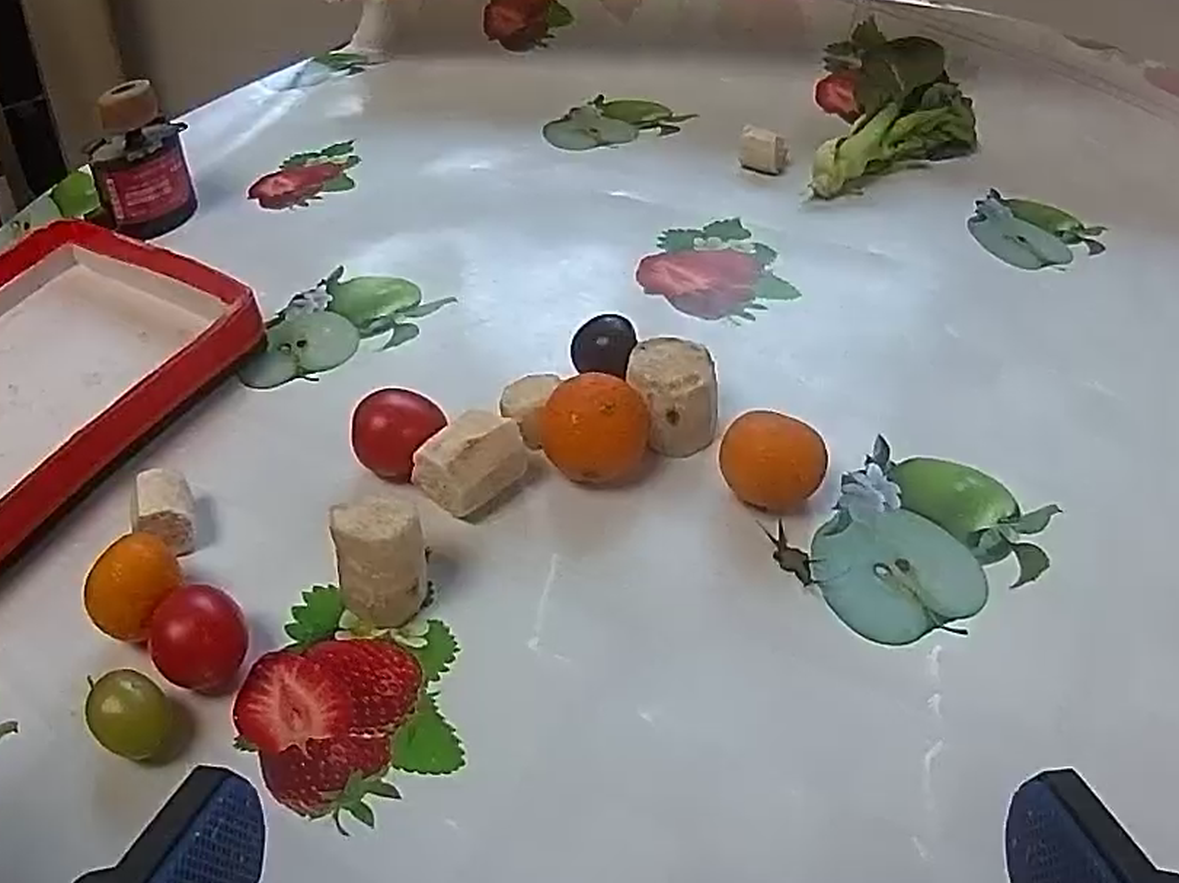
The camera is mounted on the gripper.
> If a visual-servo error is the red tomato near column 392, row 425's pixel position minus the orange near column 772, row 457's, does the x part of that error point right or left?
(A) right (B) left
B
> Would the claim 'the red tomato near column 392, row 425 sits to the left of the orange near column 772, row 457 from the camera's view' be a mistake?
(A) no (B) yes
A
